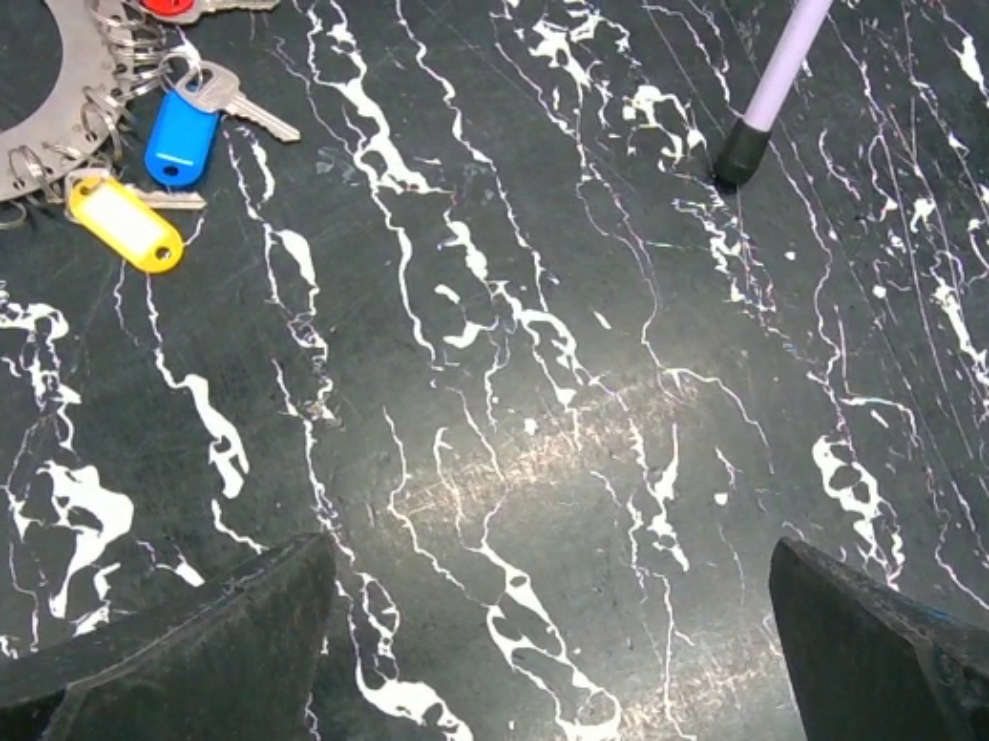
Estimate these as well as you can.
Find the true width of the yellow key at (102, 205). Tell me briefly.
About 22 millimetres across.
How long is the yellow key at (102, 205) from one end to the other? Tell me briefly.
Roughly 50 millimetres.
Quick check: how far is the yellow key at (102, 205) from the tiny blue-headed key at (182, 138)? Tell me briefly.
Estimated: 43 millimetres.
